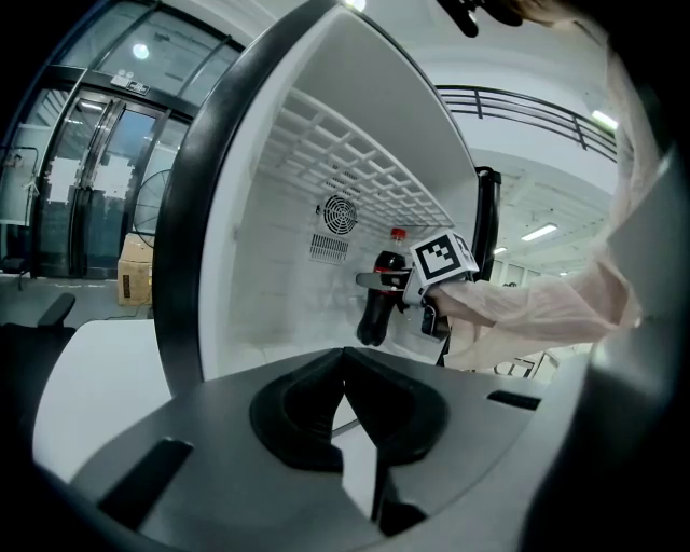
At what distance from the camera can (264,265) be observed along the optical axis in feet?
0.850

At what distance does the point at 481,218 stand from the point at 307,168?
34.8 cm

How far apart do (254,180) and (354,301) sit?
326mm

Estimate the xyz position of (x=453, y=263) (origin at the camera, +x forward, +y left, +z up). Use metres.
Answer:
(0.189, -0.144, 0.011)

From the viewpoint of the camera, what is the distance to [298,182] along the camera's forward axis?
257mm

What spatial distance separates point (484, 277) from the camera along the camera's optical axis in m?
0.272

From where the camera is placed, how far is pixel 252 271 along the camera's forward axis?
9.77 inches

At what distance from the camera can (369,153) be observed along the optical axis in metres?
0.155

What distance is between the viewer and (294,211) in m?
0.273

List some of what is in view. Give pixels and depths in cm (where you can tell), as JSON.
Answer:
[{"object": "bottle", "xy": [376, 305], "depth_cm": 30.1}, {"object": "wire shelf", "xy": [357, 161]}]

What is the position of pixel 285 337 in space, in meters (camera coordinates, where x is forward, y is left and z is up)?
(0.299, 0.114, -0.131)

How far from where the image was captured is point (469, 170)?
247 mm

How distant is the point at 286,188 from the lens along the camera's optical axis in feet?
0.831

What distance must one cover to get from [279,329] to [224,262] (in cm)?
26.2

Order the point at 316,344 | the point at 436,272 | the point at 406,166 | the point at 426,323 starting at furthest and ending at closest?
the point at 316,344 > the point at 406,166 > the point at 426,323 > the point at 436,272

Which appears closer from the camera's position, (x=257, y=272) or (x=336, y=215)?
(x=257, y=272)

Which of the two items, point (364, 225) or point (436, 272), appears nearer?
point (436, 272)

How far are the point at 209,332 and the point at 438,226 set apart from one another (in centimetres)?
40.2
